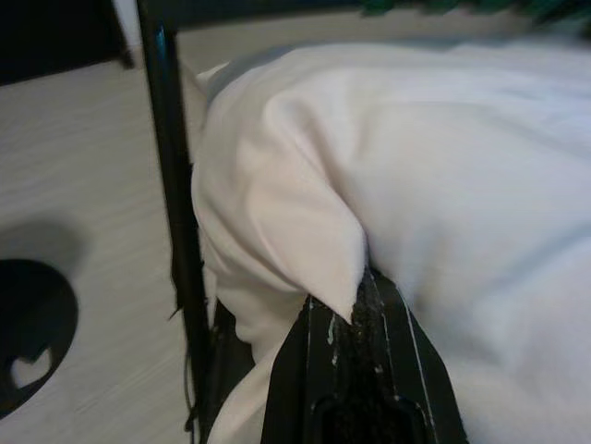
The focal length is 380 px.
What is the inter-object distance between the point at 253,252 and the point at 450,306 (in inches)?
2.15

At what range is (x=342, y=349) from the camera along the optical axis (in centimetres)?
7.4

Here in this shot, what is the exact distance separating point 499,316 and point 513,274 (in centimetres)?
1.1

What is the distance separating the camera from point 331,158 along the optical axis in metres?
0.113

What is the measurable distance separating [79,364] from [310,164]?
0.724 m

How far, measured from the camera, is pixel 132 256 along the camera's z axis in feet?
2.640

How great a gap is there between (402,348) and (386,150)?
0.195 feet

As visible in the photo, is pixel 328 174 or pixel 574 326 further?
pixel 328 174

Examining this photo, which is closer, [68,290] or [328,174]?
[328,174]

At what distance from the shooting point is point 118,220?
0.847 meters

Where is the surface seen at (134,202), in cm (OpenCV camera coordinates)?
(-38.4, -4.4, 87.4)

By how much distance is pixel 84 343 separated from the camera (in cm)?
69.1

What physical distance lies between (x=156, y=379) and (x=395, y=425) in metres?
0.680

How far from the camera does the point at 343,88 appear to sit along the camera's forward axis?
13.9 cm

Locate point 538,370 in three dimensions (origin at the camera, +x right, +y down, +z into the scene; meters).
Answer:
(0.051, 0.032, 0.080)

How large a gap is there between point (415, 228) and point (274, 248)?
1.45 inches

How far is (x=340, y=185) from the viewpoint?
0.360 ft

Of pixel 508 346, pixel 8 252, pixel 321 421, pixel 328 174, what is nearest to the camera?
pixel 321 421

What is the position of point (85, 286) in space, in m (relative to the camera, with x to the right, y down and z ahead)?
(-0.438, 0.134, 0.768)

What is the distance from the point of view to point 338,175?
0.110 metres

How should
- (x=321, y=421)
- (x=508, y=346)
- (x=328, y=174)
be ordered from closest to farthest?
(x=321, y=421)
(x=508, y=346)
(x=328, y=174)

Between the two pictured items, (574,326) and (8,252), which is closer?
(574,326)

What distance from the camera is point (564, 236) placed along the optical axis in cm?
9.1
